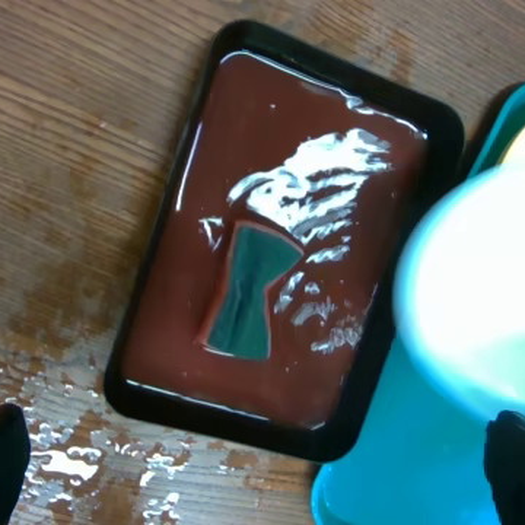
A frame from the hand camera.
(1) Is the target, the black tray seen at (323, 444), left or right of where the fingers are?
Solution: Right.
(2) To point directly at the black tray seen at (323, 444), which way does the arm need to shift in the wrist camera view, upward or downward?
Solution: Down.
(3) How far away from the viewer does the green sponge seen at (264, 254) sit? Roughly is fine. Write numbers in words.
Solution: Thirty-five centimetres.
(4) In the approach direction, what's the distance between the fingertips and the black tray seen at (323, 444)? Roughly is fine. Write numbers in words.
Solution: Twenty centimetres.
